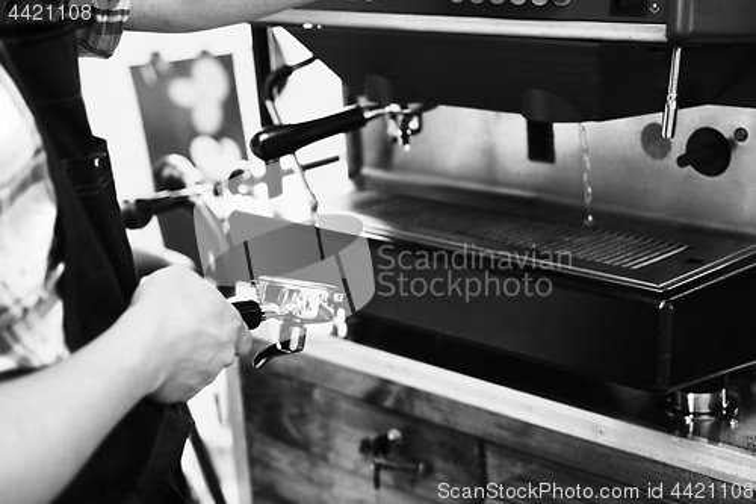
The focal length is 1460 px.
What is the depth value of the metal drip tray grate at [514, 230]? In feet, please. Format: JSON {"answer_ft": 5.0}
